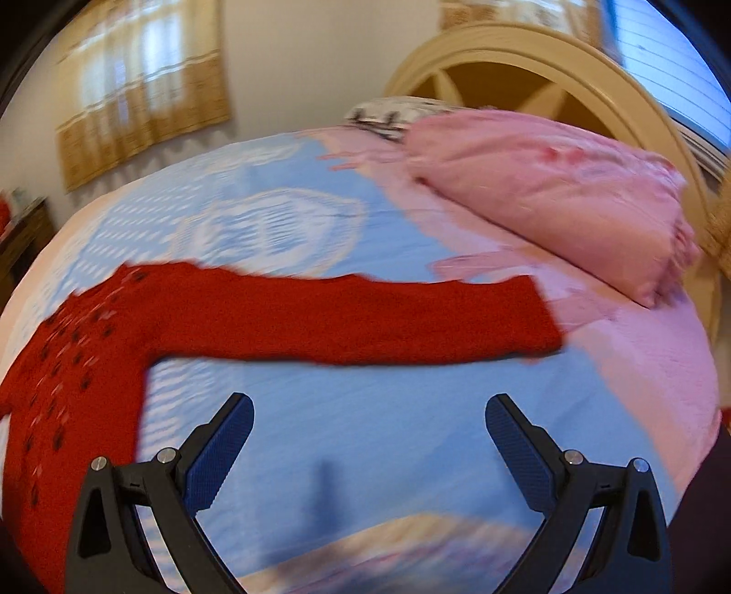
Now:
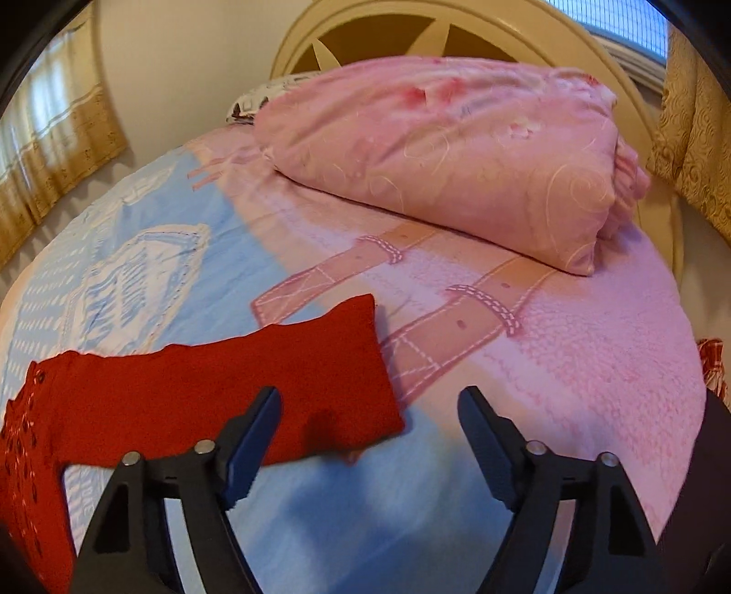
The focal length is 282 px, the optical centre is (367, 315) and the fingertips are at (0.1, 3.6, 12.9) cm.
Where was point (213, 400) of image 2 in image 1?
[408, 318]
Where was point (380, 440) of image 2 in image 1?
[547, 355]
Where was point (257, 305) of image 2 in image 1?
[433, 267]
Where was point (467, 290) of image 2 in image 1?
[580, 293]
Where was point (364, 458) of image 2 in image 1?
[539, 363]
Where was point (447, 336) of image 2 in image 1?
[574, 311]
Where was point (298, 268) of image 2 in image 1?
[462, 253]
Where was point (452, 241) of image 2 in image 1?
[563, 264]
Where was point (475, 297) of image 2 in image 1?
[585, 298]
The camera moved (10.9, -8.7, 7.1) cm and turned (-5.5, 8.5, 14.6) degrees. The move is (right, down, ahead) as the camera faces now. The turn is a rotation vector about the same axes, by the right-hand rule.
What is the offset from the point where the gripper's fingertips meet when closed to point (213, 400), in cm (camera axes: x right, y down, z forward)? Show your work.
In image 1: (408, 318)
Lens distortion: too large to triangulate
Estimated depth ≈ 17.3 cm
Right of the camera ≈ -11.0 cm
Down from the camera ≈ 6.1 cm
Offset = (right, down, depth) − fingertips = (-11.0, 6.1, 17.3) − (0.1, 3.6, 12.9) = (-11.1, 2.5, 4.4) cm
If I closed now, would that point be between the fingertips? no
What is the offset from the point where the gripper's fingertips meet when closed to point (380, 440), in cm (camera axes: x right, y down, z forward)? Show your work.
In image 1: (547, 355)
Lens distortion: significant, but it mostly cancels in the depth
Corrected for the turn = (547, 355) rotated by (5.5, -8.5, -14.6) degrees = (494, 288)
Shift in y = 288 − 440 = -152 px
Pixels from centre = 288 − 315 = -27 px
Depth = (focal length × move down − pixels from centre × move ahead) ÷ shift = (282 × (-8.7) − (-27) × 7.1) ÷ (-152) = (-2453.4 − (-191.7)) ÷ (-152) = -2261.7 ÷ (-152) = 14.9 cm
Right of the camera ≈ 0.8 cm
Down from the camera ≈ 7.1 cm
Offset = (right, down, depth) − fingertips = (0.8, 7.1, 14.9) − (0.1, 3.6, 12.9) = (0.7, 3.5, 2.0) cm
If I closed now, would that point be between the fingertips? no
